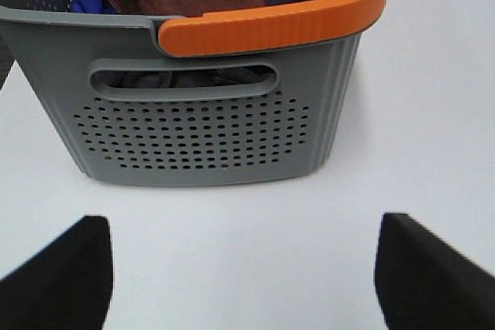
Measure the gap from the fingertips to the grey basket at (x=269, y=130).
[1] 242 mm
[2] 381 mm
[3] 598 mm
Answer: [1] 242 mm
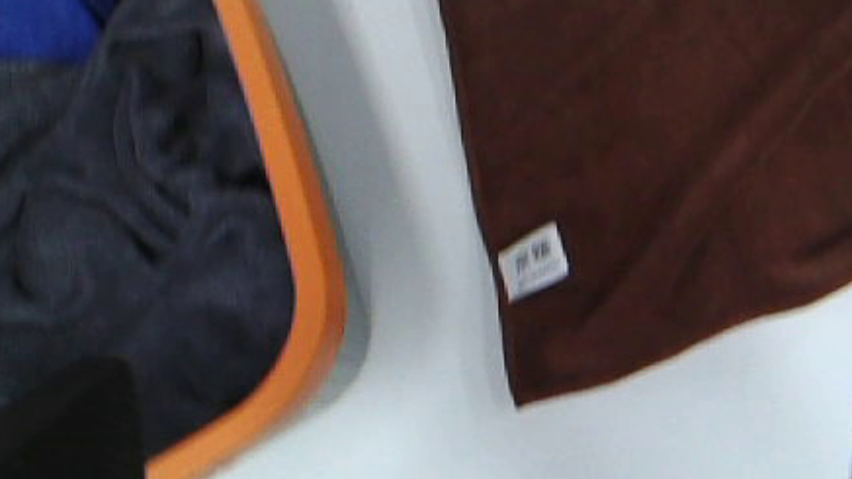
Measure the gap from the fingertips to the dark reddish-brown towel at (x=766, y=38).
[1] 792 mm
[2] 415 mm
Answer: [2] 415 mm
